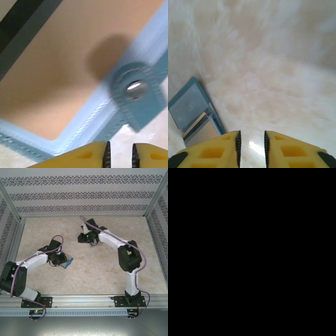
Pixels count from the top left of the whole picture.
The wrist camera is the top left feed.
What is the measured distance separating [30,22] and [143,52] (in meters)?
0.053

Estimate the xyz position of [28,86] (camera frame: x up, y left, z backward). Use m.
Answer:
(-0.001, 0.022, -0.108)

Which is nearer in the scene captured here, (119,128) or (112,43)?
(112,43)

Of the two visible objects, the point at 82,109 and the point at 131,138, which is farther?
the point at 131,138

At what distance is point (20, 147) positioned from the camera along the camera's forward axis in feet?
0.404

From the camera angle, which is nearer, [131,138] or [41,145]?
[41,145]

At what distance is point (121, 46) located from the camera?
0.375 ft

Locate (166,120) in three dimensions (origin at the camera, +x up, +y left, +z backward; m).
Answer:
(-0.022, -0.051, -0.155)

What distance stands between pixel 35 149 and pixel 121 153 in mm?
52

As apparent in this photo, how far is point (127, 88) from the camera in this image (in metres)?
0.107

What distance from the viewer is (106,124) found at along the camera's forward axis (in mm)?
133

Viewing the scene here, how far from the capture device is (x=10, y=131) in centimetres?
11.6

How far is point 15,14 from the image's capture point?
0.095 m

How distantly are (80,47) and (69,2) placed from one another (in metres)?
0.019

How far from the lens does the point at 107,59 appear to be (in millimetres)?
115

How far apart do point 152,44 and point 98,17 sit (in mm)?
31

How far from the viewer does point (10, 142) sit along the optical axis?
0.120 m
